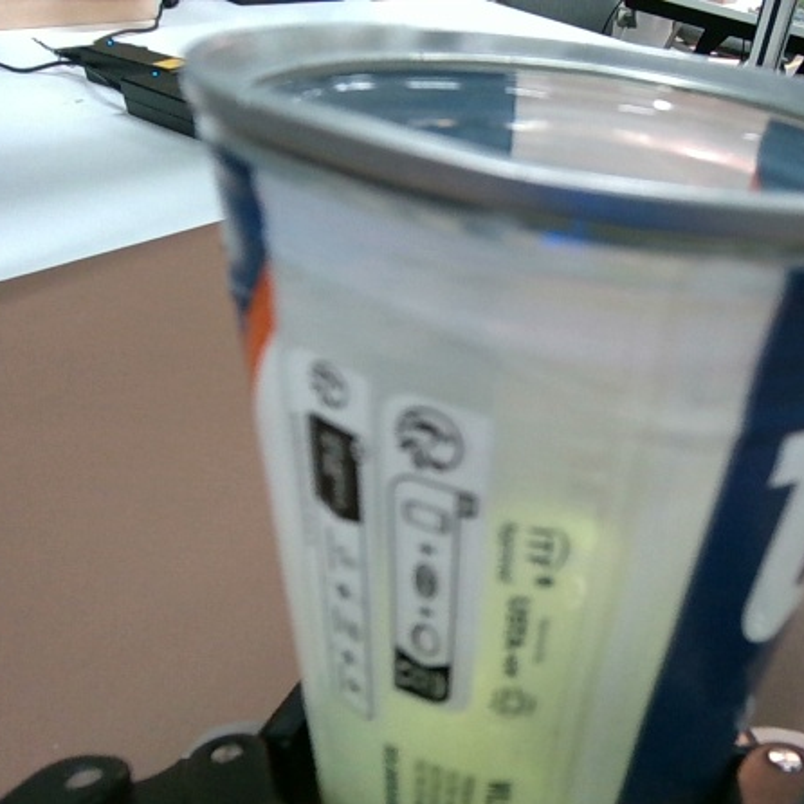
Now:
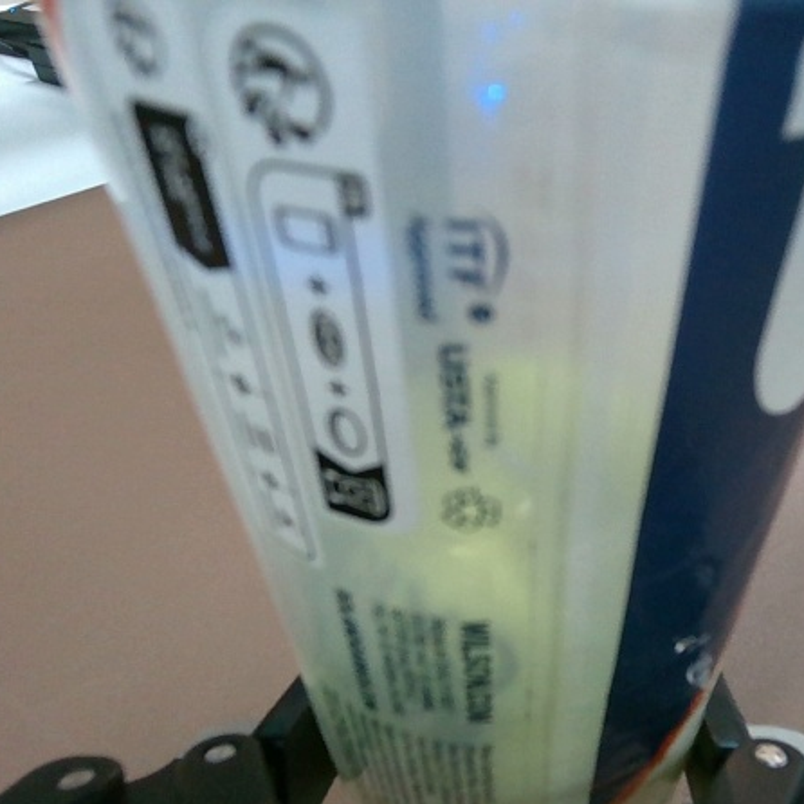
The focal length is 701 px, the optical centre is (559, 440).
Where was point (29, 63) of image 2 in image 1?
[121, 96]
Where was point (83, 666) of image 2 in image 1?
[149, 757]
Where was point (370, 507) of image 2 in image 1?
moved
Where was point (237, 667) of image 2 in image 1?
hidden
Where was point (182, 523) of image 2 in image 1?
[248, 608]
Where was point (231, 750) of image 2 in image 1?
on the gripper
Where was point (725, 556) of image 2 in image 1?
on the gripper
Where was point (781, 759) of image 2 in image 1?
on the gripper
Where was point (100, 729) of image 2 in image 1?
out of view
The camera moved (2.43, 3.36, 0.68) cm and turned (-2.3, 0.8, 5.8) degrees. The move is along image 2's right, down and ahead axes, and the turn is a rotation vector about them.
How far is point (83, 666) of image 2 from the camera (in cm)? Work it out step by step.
Same point in image 1: (149, 757)
Lens distortion: small
Without the rotation = (149, 757) rotated by (2.3, -0.8, -5.8) degrees = (176, 766)
Disparity in y = 766 - 666 = 100 px
Pixels from centre = 766 - 440 = 326 px
Depth = (focal length * move down - pixels from centre * move ahead) / disparity = (701 * 3.36 - 326 * 0.68) / 100 = (2355.36 - 221.68) / 100 = 2133.68 / 100 = 21.3 cm
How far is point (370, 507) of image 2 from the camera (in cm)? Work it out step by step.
Same point in image 1: it moved, so can't triangulate
Depth: about 7.0 cm
